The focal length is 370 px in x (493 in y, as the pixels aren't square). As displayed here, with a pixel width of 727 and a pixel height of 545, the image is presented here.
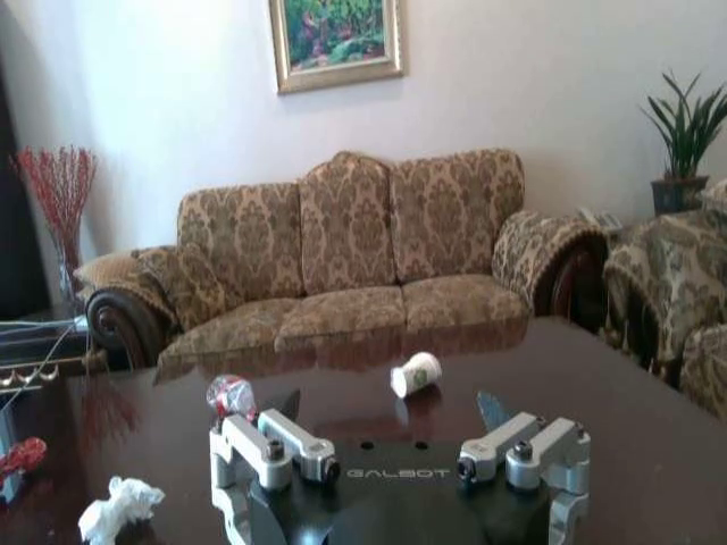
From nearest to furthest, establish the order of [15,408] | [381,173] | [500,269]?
[15,408], [500,269], [381,173]

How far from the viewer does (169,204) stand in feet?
8.256

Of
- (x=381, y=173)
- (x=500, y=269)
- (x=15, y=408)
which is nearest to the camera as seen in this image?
(x=15, y=408)

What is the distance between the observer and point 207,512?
1.787 ft

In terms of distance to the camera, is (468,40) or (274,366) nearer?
(274,366)

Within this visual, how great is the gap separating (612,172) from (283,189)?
81.92 inches

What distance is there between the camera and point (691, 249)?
47.33 inches

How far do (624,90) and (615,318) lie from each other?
1378mm

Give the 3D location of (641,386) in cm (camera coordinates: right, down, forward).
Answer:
(53.8, 15.9, 71.5)

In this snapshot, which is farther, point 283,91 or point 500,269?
point 283,91

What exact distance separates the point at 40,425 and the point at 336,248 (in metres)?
1.453

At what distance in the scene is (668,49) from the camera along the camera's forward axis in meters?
2.224

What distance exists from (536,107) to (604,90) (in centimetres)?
41.7

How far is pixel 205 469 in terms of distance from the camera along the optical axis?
649 millimetres

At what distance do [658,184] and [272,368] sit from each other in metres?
2.344

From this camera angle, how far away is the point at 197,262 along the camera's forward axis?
1961 mm

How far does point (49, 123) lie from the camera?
8.189ft

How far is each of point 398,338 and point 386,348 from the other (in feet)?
0.203

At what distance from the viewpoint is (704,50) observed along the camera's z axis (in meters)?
2.210

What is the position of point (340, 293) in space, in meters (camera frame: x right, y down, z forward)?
(-0.141, 0.060, 1.991)

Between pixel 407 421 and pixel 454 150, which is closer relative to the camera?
pixel 407 421

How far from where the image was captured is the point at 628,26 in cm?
222.2

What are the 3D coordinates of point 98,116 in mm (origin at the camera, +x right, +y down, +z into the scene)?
(-1812, -822, 2473)
